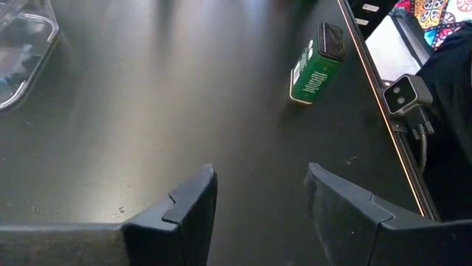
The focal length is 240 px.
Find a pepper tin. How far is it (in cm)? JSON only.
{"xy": [317, 66], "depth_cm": 26.9}
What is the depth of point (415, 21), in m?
2.027
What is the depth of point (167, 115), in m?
0.269
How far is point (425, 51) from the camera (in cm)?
191.0
